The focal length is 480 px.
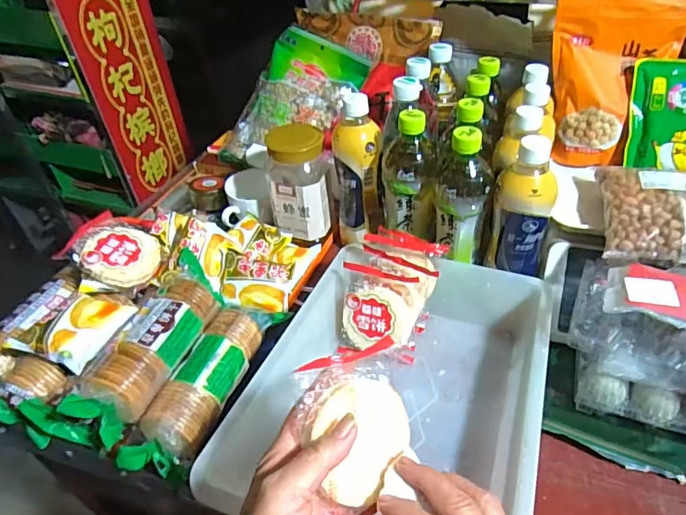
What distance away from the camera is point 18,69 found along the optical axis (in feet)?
5.05

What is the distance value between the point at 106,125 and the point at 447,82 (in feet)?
3.81

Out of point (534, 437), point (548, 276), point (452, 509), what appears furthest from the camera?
point (548, 276)

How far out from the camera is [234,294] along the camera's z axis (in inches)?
23.18

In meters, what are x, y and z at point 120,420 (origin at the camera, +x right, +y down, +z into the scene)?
(-0.197, 0.145, 0.447)

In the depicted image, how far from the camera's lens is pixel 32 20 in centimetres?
160.5

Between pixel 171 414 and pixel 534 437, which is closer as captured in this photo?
pixel 534 437

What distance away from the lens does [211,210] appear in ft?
2.59

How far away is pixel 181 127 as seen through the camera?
175.8 centimetres

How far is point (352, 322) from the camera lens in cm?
53.5

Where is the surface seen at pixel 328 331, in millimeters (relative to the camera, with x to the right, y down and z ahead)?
(-15, 82, 540)

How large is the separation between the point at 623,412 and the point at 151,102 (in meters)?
1.62

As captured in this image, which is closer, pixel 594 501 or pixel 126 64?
pixel 594 501

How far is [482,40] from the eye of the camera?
2.450 ft

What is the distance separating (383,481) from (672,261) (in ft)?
1.20

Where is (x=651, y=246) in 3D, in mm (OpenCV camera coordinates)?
(308, -11, 459)

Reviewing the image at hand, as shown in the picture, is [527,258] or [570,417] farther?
[527,258]

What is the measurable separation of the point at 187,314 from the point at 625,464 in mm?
444

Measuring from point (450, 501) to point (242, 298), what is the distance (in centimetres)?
37.7

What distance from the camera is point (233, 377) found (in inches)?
19.73

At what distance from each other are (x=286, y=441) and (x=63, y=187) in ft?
5.92

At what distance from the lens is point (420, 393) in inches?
19.68

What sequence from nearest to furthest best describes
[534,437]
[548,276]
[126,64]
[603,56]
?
[534,437] → [548,276] → [603,56] → [126,64]
